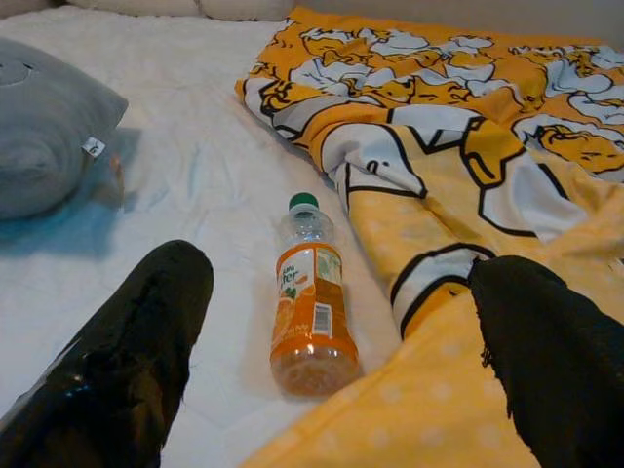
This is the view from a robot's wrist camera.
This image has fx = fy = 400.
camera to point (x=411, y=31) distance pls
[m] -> It's 1.034m away.
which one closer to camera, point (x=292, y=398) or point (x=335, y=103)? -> point (x=292, y=398)
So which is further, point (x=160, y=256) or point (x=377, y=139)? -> Point (x=377, y=139) is farther.
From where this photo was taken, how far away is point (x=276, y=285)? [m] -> The camera is 0.343m from point (x=276, y=285).
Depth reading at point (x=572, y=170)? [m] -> Its depth is about 0.390m.
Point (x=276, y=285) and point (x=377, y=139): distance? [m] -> About 0.166m.
